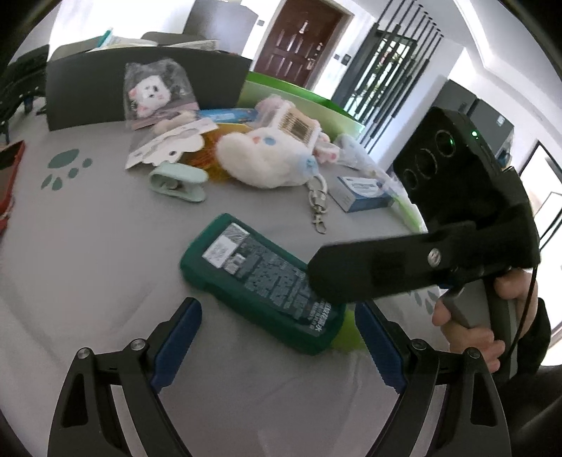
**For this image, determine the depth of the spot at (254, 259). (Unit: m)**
It's about 0.135 meters away.

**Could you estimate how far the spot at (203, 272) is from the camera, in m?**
I'd say 0.119 meters.

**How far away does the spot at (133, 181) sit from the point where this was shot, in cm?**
16.3 centimeters from the camera.

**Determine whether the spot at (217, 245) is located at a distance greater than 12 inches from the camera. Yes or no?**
no

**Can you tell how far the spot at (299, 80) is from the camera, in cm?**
It's 249.6 centimeters away.

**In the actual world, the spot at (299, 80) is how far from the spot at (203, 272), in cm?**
I get 332.9 centimeters.

